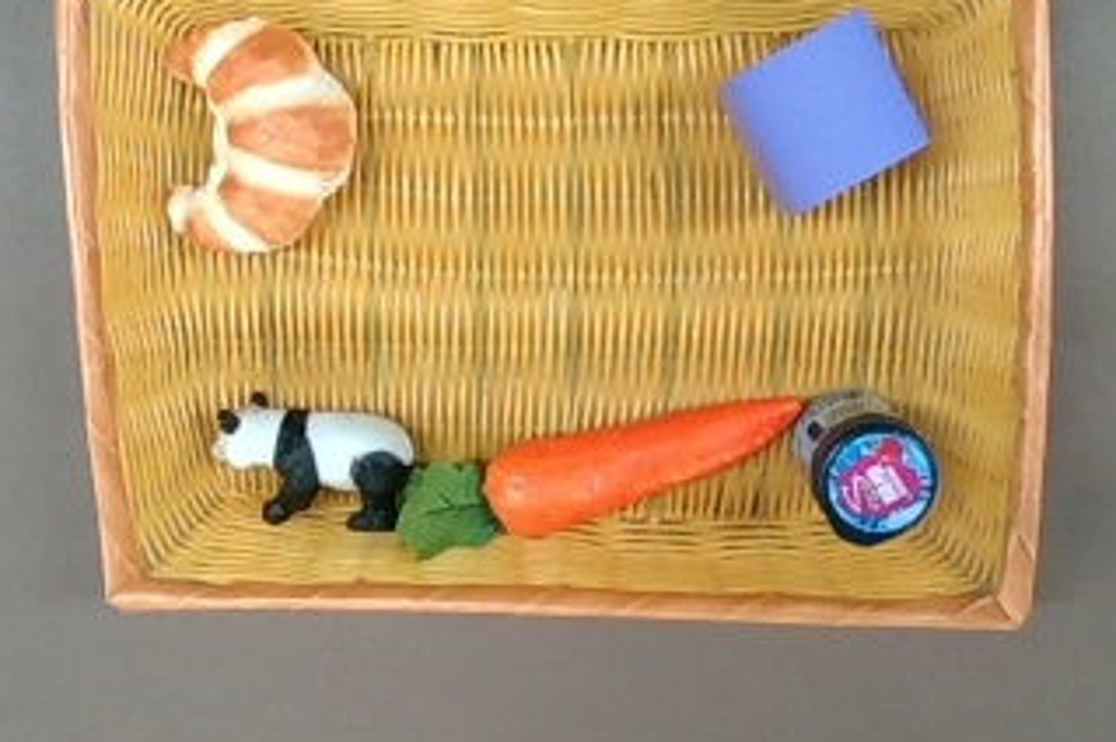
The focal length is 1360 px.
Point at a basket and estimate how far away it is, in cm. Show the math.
Location: (551, 253)
Edge pixels: (75, 274), (1047, 274)
Apparent span = 1047 - 75 = 972 px
True span ~ 39.5 cm
Depth = focal length * true span / apparent span = 1360 * 39.5 / 972 = 55.3 cm
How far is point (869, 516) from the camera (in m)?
0.530
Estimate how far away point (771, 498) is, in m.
0.610
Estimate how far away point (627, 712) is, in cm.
64.1
